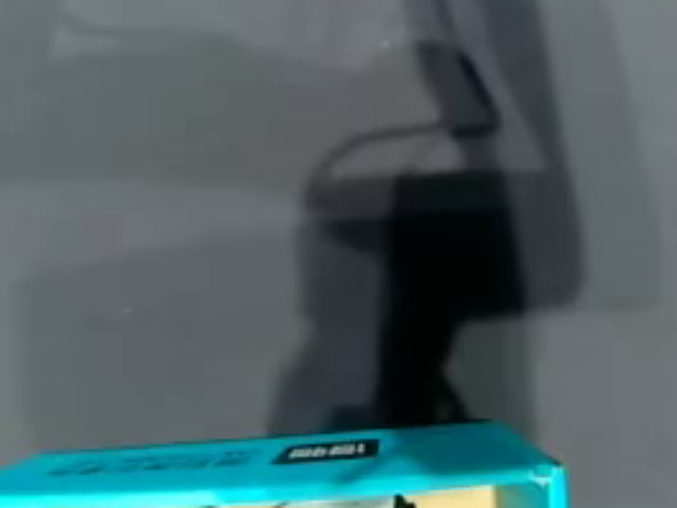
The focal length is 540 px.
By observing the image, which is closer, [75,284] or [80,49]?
[75,284]

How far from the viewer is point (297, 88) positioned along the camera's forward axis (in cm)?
40.1

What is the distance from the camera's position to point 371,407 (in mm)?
351

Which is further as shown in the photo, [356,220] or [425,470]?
[356,220]

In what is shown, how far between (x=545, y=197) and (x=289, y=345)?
8.18 inches

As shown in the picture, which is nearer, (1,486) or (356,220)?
(1,486)

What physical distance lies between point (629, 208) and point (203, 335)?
0.323 metres

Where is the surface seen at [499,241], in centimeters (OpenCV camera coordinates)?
(11.0, -1.1, 36.4)

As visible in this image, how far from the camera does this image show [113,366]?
0.377m

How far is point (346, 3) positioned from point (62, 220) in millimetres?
283

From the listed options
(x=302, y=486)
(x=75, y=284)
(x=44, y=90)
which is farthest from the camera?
(x=44, y=90)

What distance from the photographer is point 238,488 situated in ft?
0.717

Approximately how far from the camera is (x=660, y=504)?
315 millimetres

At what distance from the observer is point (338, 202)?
38.0 cm

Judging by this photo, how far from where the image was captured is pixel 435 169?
378 mm

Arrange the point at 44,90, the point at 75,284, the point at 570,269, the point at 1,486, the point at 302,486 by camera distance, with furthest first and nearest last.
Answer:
1. the point at 44,90
2. the point at 75,284
3. the point at 570,269
4. the point at 1,486
5. the point at 302,486

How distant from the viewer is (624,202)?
360mm

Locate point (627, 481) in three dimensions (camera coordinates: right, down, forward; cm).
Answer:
(20.8, 15.6, 32.2)

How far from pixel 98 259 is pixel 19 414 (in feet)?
0.481

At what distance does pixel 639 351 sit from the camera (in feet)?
1.113

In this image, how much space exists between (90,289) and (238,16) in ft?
0.813

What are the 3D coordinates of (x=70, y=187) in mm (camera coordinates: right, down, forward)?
(-221, -66, 409)

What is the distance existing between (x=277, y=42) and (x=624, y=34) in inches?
11.09
